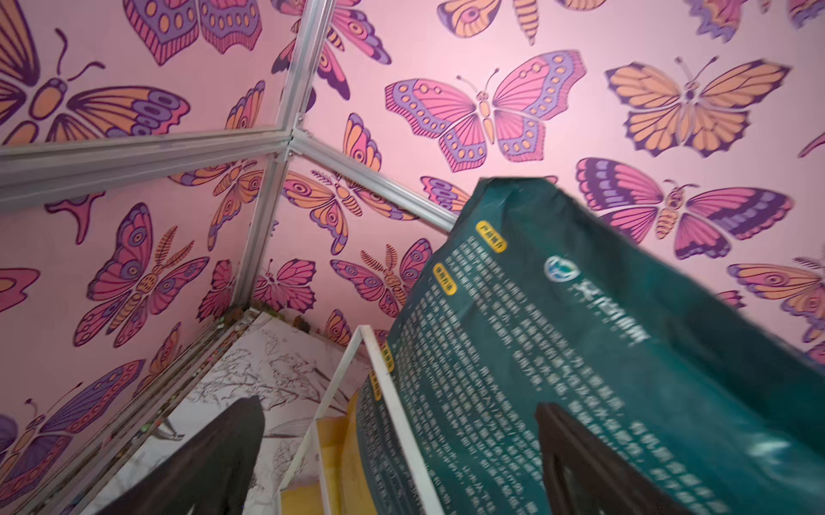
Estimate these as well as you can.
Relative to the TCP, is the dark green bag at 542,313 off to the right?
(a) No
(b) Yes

(b)

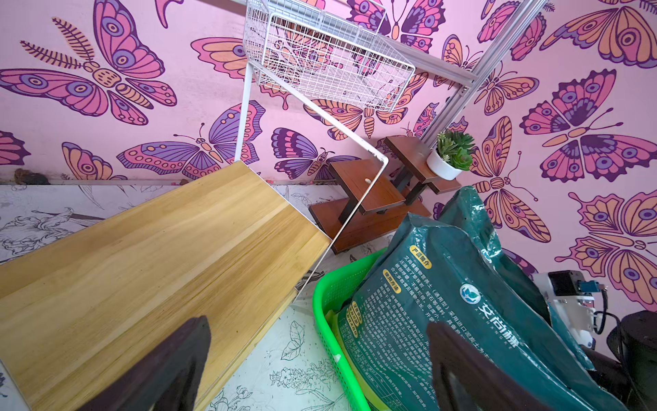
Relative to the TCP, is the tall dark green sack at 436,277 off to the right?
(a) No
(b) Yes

(b)

